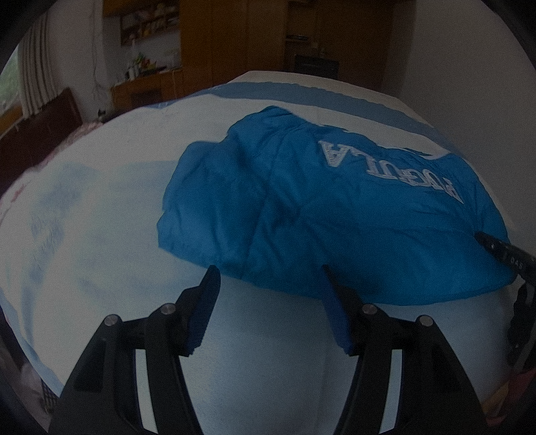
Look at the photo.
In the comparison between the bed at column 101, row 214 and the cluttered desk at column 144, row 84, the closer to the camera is the bed.
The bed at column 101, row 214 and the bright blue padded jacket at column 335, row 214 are 11.5 inches apart.
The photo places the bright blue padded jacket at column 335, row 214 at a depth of 6.4 inches.
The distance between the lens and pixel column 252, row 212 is 6.3 inches.
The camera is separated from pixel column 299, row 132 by 8.8 inches.
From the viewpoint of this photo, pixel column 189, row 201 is 6.4 inches away.
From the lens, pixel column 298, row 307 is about 6.4 inches away.
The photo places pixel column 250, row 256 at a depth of 5.7 inches.
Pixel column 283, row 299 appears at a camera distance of 6.5 inches.
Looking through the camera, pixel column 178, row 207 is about 6.4 inches away.
